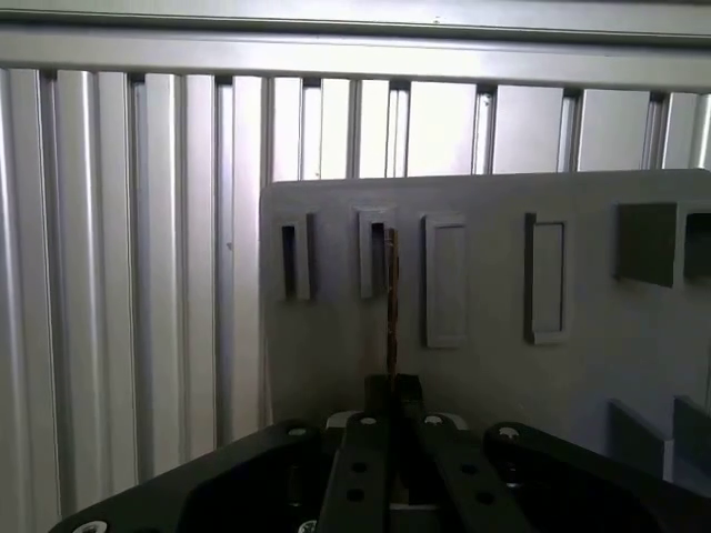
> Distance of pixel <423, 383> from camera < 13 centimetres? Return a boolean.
False
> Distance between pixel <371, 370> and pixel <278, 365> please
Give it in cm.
It comes to 4.3 centimetres.
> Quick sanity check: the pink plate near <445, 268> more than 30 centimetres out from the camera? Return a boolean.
The camera can't see the pink plate from here.
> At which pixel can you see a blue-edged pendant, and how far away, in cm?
I'd need a view that shows the blue-edged pendant, and this one doesn't.
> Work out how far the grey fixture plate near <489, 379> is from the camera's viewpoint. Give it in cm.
Estimated at 20.4 centimetres.
